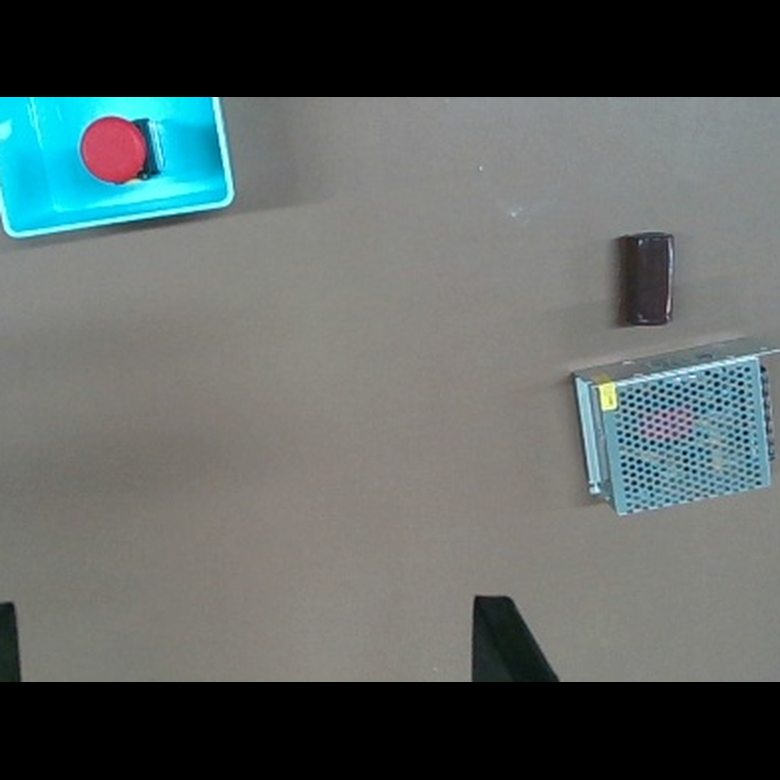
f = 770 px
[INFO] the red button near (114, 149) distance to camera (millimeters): 450
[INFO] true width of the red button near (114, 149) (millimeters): 39
